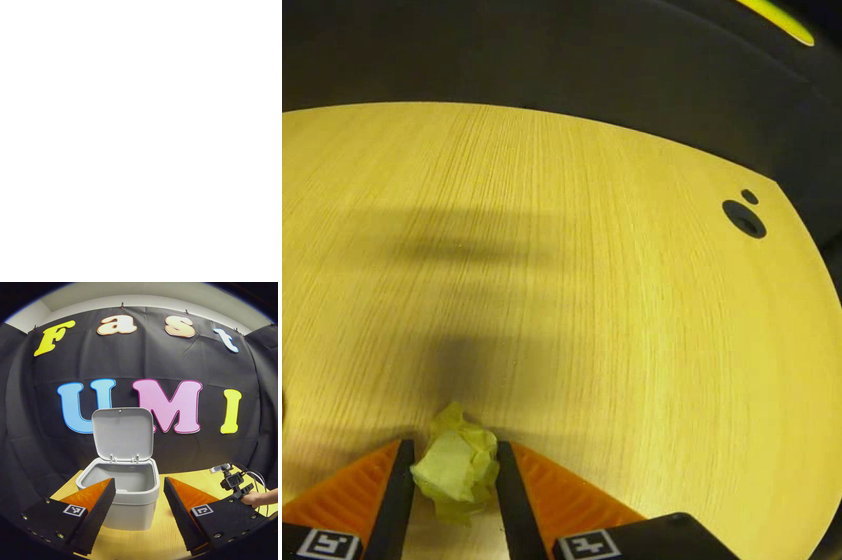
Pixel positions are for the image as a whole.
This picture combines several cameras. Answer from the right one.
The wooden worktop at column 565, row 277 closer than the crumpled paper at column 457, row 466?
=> No.
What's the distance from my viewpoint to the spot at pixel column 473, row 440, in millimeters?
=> 116
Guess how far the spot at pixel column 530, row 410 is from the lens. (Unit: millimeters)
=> 159
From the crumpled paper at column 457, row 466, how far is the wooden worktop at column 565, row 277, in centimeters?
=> 14.2
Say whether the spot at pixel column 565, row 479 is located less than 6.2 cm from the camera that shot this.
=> No.
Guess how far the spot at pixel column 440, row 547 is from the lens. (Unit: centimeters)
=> 10.2
